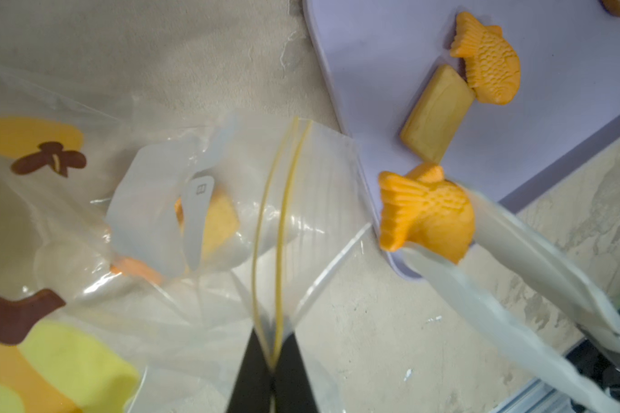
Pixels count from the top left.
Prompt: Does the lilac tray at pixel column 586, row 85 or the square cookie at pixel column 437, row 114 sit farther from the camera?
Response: The lilac tray.

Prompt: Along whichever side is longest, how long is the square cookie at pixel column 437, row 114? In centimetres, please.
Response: 5.6 centimetres.

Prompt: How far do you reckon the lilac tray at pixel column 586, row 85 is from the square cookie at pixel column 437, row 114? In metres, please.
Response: 0.157 metres.

